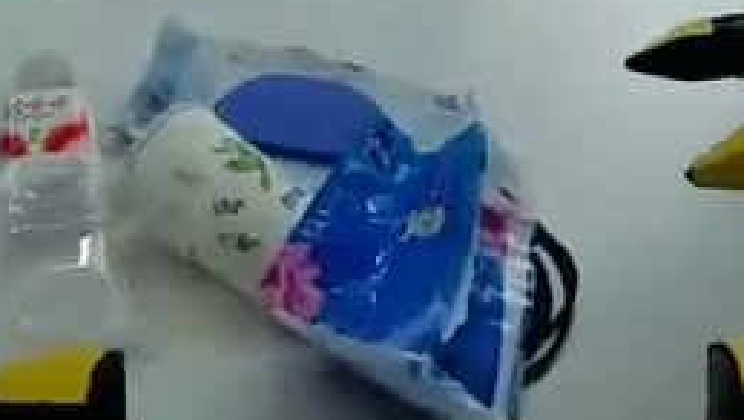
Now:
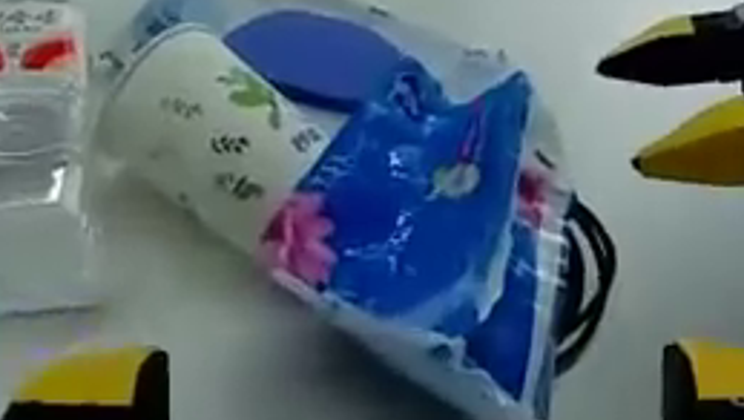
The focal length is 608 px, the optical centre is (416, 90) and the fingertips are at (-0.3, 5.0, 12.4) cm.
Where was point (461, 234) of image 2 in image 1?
[430, 268]
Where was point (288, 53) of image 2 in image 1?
[274, 113]
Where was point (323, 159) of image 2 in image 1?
[308, 213]
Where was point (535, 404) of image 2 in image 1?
[506, 408]
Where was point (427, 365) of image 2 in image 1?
[407, 380]
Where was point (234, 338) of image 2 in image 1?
[240, 368]
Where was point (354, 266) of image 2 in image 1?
[341, 301]
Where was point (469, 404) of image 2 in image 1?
[446, 411]
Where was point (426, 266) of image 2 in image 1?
[401, 297]
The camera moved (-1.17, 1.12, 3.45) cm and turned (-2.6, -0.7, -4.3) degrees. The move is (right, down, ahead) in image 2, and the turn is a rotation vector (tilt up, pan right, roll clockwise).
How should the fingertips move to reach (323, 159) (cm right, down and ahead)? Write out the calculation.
In image 1: (308, 213)
Lens distortion: too large to triangulate
Depth by eye ~ 20.2 cm
Right of the camera = (x - centre x) * depth / focal length = (323 - 416) * 20.2 / 608 = -3.1 cm
Down from the camera = (y - centre y) * depth / focal length = (159 - 90) * 20.2 / 608 = 2.3 cm
From the fingertips = (right, down, depth) - fingertips = (-3.1, 2.3, 20.2) - (-0.3, 5.0, 12.4) = (-2.8, -2.7, 7.8) cm
Between the fingers? no
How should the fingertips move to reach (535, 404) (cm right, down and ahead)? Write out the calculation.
In image 1: (506, 408)
Lens distortion: too large to triangulate
Depth by eye ~ 18.0 cm
Right of the camera ~ 3.9 cm
Down from the camera ~ 10.4 cm
From the fingertips = (right, down, depth) - fingertips = (3.9, 10.4, 18.0) - (-0.3, 5.0, 12.4) = (4.2, 5.4, 5.6) cm
Between the fingers? no
